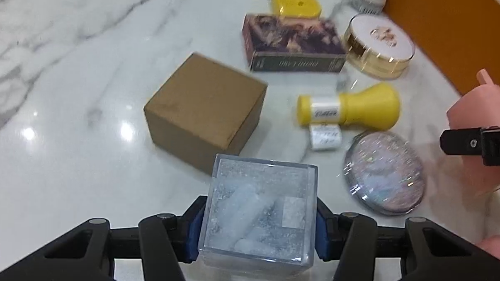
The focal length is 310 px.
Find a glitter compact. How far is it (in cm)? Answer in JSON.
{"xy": [384, 174], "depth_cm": 21.8}
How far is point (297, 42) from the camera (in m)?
0.268
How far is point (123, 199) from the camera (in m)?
0.190
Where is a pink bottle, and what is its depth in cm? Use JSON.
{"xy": [486, 105], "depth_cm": 18.0}
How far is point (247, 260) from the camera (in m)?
0.113
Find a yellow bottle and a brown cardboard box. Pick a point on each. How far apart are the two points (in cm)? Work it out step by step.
Yellow bottle: at (373, 107), depth: about 23.2 cm
Brown cardboard box: at (205, 112), depth: about 18.4 cm
Difference across the image: about 12.2 cm
Depth difference = 23.2 - 18.4 = 4.8 cm
Total distance = sqrt(difference across the image^2 + depth difference^2) = sqrt(12.2^2 + 4.8^2) = 13.1 cm
